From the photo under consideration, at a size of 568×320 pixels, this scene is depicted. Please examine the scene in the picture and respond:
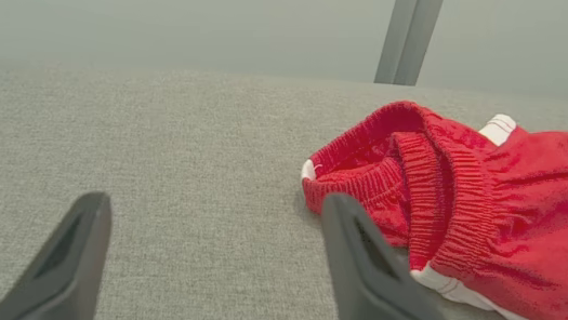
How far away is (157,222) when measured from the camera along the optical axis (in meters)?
0.267

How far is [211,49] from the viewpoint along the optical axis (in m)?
0.757

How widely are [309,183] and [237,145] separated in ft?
0.252

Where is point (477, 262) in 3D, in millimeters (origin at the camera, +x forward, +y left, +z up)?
(240, -82, -45)

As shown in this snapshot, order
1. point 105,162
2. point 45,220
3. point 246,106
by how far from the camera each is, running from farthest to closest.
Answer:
point 246,106
point 105,162
point 45,220

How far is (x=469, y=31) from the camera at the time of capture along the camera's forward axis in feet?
2.679

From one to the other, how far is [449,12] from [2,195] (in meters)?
0.688

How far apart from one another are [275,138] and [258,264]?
0.123 metres

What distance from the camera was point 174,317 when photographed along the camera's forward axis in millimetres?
220

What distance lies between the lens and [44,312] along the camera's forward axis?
0.246 ft

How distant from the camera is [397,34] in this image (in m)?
0.791

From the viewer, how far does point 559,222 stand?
0.262 metres

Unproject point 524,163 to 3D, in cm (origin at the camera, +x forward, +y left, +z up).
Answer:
(26.7, -11.1, -0.2)

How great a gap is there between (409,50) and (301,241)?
0.595 meters

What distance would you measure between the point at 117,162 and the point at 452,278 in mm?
189

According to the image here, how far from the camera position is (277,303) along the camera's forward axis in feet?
0.779

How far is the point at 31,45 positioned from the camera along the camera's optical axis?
695 millimetres

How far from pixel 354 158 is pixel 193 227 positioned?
10.0cm

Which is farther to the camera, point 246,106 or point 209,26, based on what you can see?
point 209,26

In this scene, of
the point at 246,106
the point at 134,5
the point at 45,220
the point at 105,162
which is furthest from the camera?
the point at 134,5

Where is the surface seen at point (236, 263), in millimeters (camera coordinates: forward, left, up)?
(252, 22, -50)

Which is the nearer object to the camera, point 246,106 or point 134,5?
point 246,106
